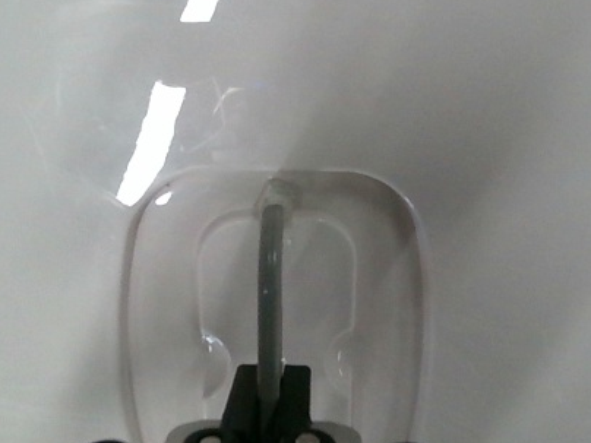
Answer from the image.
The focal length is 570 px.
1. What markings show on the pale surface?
It has bright, glossy light reflections and faint scuff-like streaks.
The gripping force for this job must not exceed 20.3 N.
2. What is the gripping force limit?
20.3 N
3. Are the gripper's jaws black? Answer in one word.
Yes
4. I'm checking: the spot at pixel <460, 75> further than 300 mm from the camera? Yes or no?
No
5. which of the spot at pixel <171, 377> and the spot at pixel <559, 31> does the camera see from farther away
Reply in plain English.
the spot at pixel <171, 377>
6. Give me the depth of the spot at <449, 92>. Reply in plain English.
Roughly 167 mm from the viewpoint.
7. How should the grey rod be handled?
Grip firmly, without bending it.
